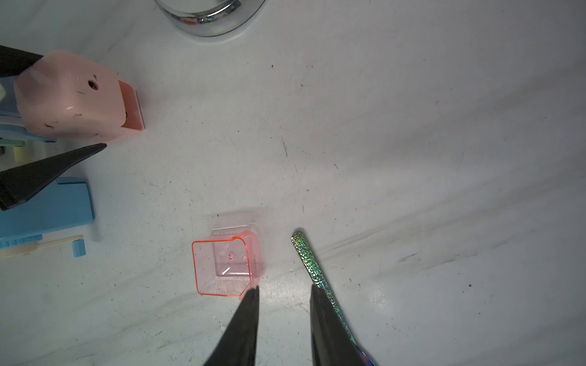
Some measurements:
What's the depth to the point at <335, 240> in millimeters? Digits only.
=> 201
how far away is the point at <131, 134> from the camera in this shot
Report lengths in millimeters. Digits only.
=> 244
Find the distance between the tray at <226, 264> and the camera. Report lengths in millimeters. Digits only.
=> 228
